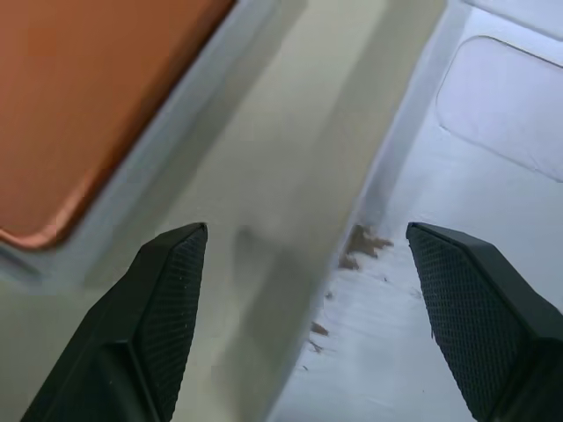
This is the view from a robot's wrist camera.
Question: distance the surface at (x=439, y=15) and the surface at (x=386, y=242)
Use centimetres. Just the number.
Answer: 10.3

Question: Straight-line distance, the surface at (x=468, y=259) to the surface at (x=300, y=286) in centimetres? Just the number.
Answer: 6.4

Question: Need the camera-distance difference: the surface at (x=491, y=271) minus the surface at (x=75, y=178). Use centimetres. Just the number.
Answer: -2.7

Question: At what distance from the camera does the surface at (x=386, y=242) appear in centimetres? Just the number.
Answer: 12.8

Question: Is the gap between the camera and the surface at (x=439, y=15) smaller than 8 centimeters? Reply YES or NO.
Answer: NO

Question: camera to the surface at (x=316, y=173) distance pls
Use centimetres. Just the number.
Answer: 13.6

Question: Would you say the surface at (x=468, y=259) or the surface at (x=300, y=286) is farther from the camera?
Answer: surface at (x=300, y=286)

